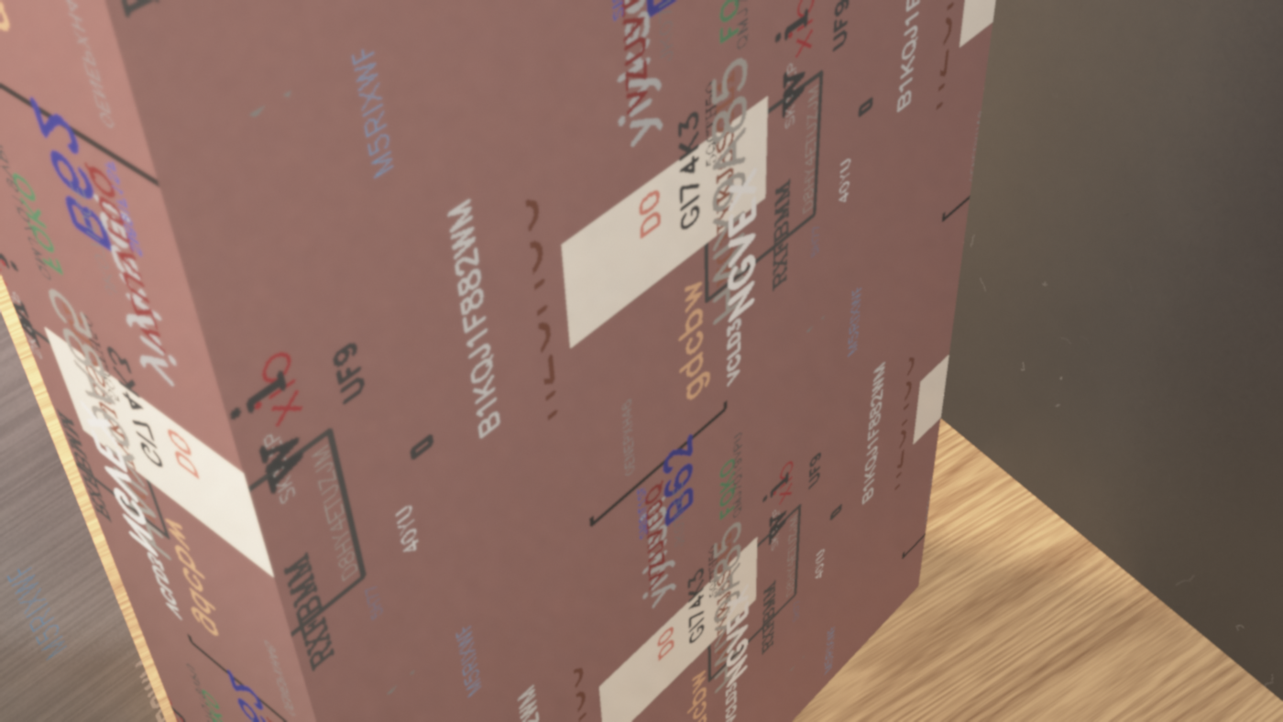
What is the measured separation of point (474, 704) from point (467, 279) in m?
0.09

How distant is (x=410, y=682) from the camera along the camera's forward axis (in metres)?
0.27

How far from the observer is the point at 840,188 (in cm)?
31.3

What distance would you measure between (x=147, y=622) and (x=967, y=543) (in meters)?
0.25

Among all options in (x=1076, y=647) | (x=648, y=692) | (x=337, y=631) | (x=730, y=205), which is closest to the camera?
(x=337, y=631)

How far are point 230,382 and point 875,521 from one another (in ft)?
0.76

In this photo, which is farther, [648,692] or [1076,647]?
[1076,647]

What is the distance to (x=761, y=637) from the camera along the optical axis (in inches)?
15.09

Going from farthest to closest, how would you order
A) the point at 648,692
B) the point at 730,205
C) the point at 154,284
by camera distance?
the point at 648,692, the point at 730,205, the point at 154,284

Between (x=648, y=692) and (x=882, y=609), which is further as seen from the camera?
(x=882, y=609)

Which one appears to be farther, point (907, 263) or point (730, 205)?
point (907, 263)

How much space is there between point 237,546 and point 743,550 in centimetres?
14.4

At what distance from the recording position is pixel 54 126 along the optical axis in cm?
19.6

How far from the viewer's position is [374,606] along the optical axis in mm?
254

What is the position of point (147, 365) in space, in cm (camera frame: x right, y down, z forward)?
(-6.7, 0.1, 21.9)

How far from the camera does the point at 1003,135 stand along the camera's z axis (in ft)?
1.39

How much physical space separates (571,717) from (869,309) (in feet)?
0.35

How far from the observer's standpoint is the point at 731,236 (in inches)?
11.39

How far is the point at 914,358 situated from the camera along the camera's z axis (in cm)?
38.0

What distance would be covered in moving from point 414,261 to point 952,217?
17.0 cm

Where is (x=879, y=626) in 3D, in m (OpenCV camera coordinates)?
(0.065, 0.073, 0.446)

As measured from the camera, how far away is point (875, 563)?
0.42 m

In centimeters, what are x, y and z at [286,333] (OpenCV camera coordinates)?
(-4.6, -0.4, 21.1)
